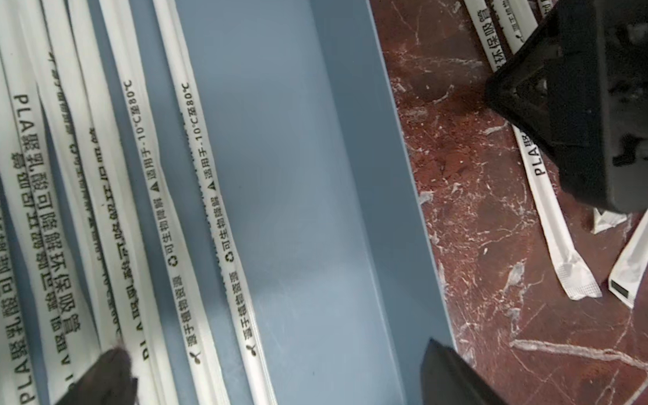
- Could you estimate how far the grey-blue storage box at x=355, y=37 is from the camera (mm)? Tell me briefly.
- Its depth is about 170 mm.
